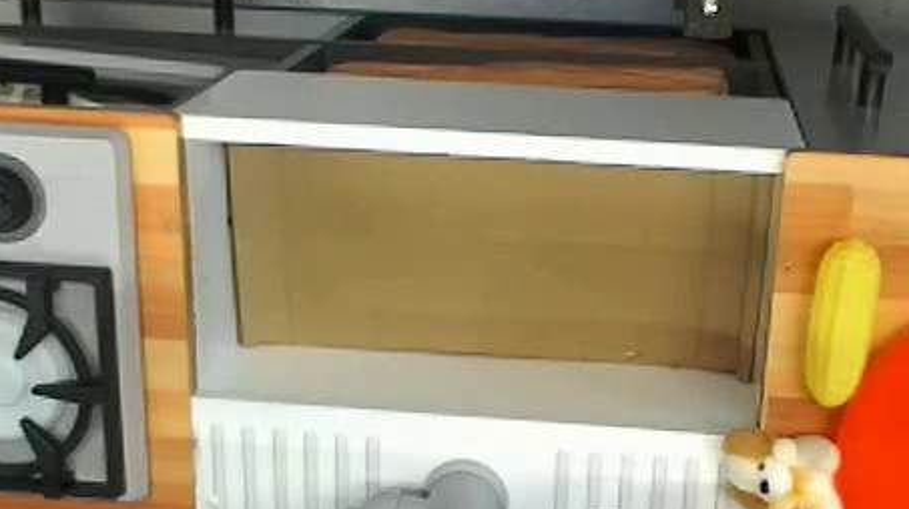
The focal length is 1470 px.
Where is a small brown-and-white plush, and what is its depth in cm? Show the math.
Position in the image: (775, 467)
Endpoints: (720, 470), (834, 481)
Size in pixels = √((834 − 720)² + (481 − 470)²) = 115 px
Physical size ≈ 6.3 cm
Depth = focal length × physical size ÷ size in pixels = 1470 × 6.3 ÷ 115 = 80.5 cm
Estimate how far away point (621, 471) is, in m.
0.840
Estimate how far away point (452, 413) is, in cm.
85.2
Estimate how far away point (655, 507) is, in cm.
84.6
